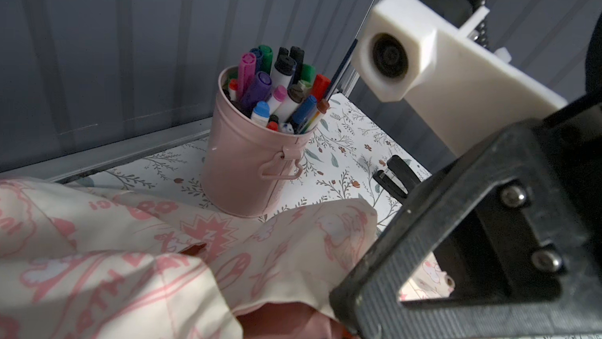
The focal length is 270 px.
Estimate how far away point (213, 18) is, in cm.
29.2
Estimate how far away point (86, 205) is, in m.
0.152
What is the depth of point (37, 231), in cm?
13.2
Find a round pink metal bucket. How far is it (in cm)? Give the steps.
Pixel: (254, 156)
Edge pixels: (209, 137), (303, 153)
Size in the image = √((303 − 209)² + (153 − 137)²) = 95 px
Real size ≈ 8.8 cm
Distance from the camera = focal length × real size / size in the image = 270 × 8.8 / 95 = 25.0 cm
